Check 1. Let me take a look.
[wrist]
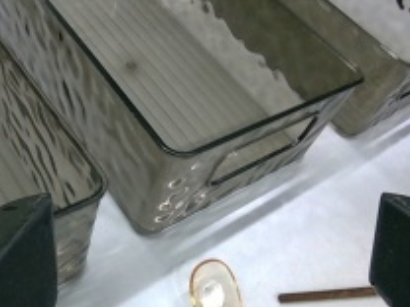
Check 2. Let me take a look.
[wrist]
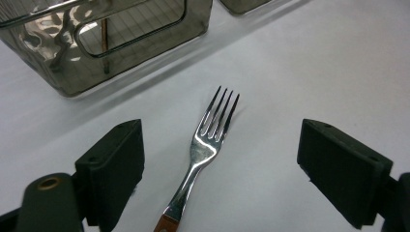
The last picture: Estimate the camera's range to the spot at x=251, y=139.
175 mm.
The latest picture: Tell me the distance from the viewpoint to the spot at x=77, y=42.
133 mm.
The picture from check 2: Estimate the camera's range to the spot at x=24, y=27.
108 mm.
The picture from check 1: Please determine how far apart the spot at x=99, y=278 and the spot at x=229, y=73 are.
207 mm.
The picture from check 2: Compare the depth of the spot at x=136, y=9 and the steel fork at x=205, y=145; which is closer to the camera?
The steel fork at x=205, y=145.
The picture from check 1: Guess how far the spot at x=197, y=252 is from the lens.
246 mm.
